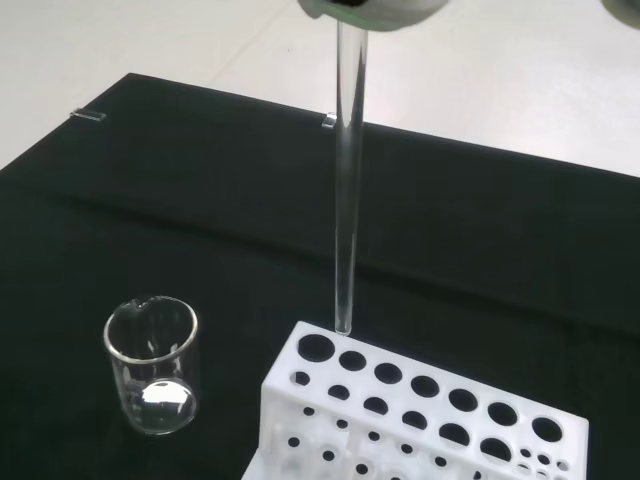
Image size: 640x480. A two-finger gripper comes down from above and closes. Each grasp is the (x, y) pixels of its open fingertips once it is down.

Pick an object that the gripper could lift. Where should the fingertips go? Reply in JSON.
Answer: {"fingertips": [[94, 362], [212, 339]]}

